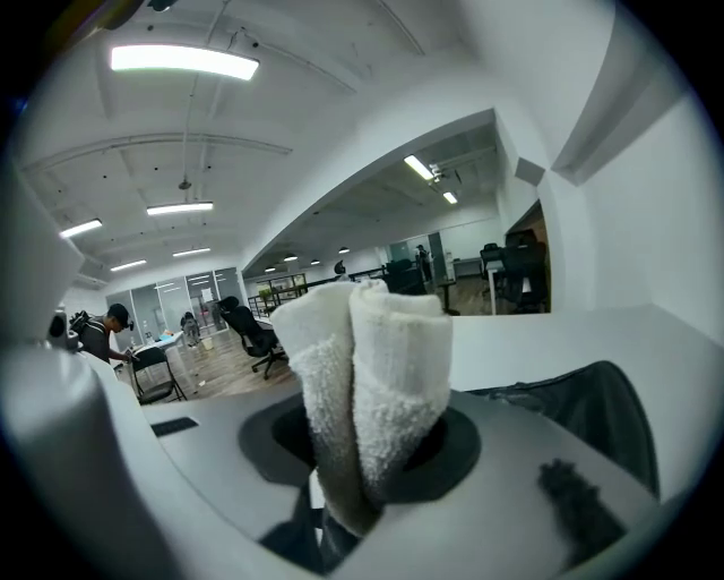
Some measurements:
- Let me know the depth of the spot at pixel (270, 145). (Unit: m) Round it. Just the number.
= 2.0
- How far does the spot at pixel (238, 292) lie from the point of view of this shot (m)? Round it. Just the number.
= 5.4
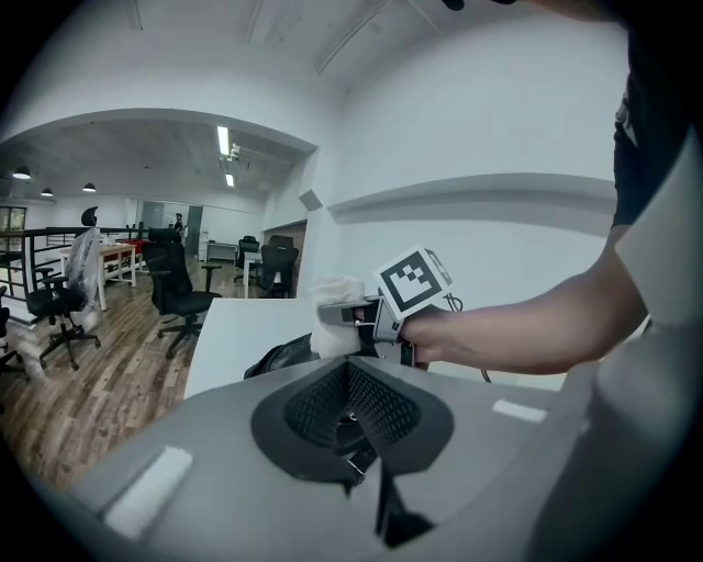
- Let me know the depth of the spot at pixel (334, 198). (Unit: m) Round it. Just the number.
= 1.5
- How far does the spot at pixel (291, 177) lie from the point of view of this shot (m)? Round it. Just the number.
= 3.1
